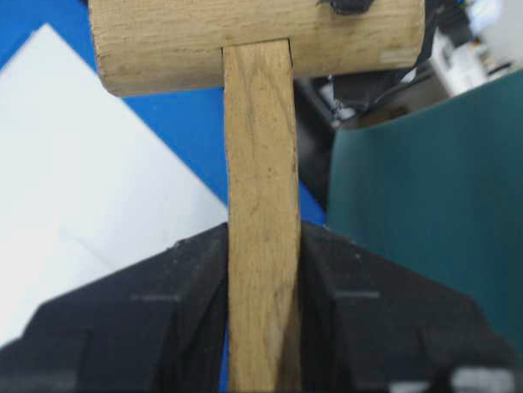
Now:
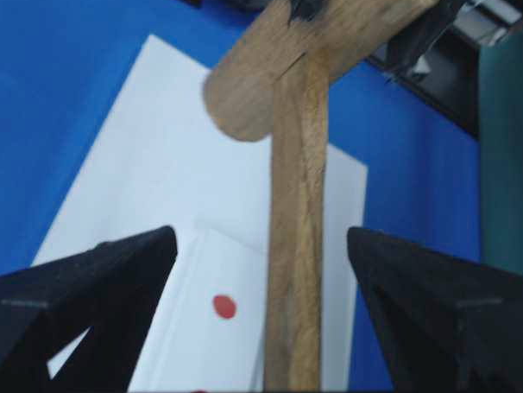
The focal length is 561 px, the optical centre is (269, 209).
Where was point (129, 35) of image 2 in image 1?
[21, 17]
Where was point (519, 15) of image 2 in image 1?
[358, 113]
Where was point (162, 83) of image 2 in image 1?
[48, 76]
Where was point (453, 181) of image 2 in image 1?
hidden
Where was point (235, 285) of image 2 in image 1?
hidden
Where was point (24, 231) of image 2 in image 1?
out of view
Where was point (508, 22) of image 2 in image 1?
[348, 117]
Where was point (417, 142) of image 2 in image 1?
hidden
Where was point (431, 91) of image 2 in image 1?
hidden
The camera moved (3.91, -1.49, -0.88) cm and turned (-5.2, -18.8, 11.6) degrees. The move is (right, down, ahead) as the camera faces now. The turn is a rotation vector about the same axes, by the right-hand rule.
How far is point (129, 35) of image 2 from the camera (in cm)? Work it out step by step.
Match in image 1: (21, 17)
Lens distortion: small
With the camera's turn undone = (21, 17) rotated by (5.2, 18.8, -11.6) degrees = (179, 13)
Shift in x = 179 - 129 = 50 px
Pixels from centre = 179 - 269 = -90 px
Depth = (focal length · move right - pixels from centre · move ahead) / shift = (561 · 3.91 - (-90) · (-0.88)) / 50 = (2193.51 - 79.2) / 50 = 2114.31 / 50 = 42.3 cm
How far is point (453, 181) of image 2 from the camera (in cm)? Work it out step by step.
Match in image 1: hidden, so can't triangulate
Estimated depth ≈ 59.1 cm
